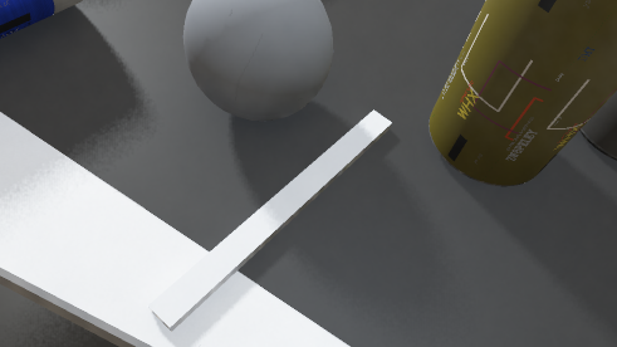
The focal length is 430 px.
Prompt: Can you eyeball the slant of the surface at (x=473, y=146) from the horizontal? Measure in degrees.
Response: 90

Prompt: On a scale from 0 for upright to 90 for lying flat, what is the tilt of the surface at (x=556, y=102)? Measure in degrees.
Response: 0

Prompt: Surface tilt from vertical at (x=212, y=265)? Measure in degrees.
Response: 90

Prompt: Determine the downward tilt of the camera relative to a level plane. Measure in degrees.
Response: 54

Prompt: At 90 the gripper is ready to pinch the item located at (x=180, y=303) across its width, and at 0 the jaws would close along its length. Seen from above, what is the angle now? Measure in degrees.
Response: 49

